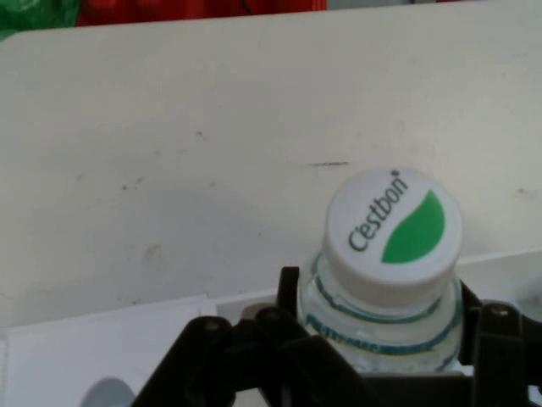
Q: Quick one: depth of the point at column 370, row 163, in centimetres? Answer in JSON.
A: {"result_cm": 38.7}
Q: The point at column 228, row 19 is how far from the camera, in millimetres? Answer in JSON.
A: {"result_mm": 487}
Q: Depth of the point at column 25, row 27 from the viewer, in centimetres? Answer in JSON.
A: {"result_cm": 62.6}
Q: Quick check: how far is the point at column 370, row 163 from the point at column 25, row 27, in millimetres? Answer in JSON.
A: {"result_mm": 478}
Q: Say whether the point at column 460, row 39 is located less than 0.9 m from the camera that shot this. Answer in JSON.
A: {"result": true}
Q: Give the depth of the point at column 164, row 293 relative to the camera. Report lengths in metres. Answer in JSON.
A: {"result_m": 0.343}
